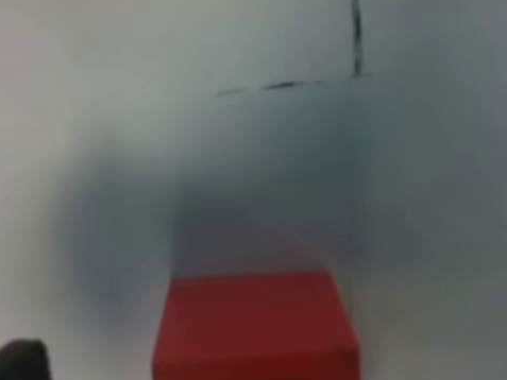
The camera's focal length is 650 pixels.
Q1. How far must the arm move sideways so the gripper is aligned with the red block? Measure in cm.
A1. left 0.5

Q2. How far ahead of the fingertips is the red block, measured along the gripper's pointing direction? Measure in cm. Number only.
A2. 0.6

